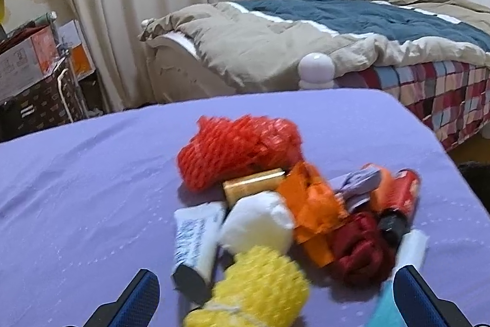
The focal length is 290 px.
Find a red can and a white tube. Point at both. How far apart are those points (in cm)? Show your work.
Red can: pixel (402, 196), depth ≈ 20.5 cm
White tube: pixel (196, 241), depth ≈ 17.6 cm
Offset in the image plane ≈ 14.8 cm
Depth offset = 20.5 - 17.6 = 2.9 cm
Total distance = √(offset in the image plane² + depth offset²) = √(14.8² + 2.9²) = 15.1 cm
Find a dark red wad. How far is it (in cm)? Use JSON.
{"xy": [360, 253], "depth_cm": 16.5}
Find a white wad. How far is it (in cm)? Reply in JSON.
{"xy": [258, 226], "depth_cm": 16.6}
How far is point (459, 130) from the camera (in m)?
0.934
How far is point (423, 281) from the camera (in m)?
0.093
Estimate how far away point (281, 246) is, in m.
0.171
